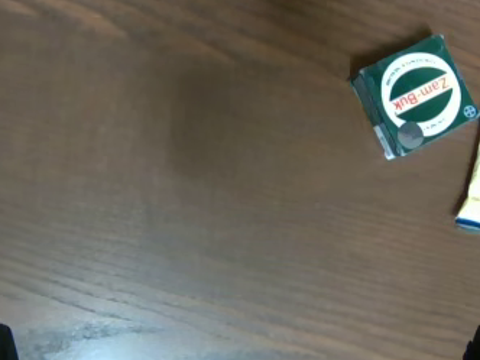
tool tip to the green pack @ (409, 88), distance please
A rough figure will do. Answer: 26 centimeters in a straight line.
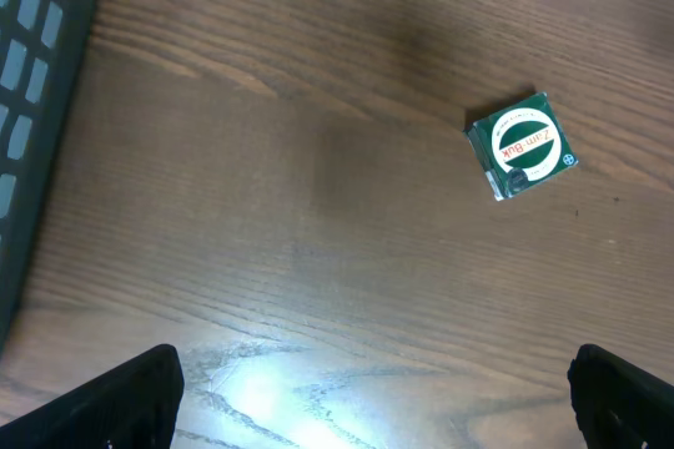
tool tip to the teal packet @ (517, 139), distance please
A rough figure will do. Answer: 26 centimeters in a straight line.
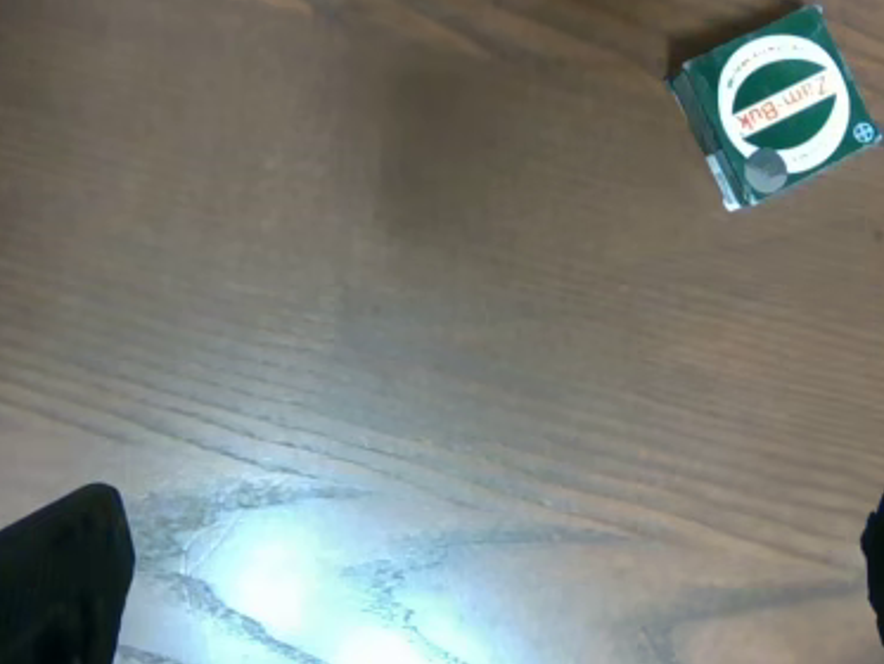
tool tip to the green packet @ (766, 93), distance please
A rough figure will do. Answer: 26 centimeters in a straight line.
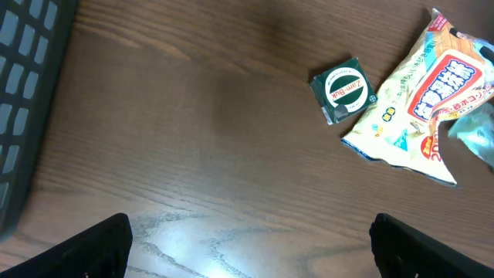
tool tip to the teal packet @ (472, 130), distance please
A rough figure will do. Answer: 39 centimeters in a straight line.
